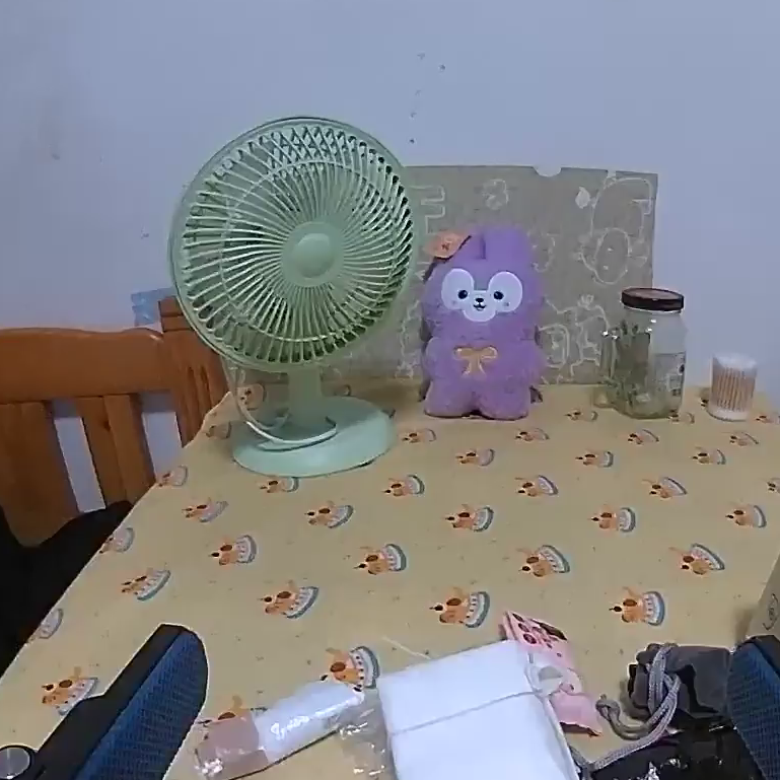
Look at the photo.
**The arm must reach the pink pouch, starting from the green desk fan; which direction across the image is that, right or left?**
right

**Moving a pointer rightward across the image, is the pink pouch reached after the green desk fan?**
yes

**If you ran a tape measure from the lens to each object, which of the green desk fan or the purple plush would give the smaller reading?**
the green desk fan

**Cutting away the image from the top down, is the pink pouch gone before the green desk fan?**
no

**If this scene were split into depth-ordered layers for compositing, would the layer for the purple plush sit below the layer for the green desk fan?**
yes

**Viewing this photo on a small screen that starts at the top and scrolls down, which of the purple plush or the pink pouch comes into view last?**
the pink pouch

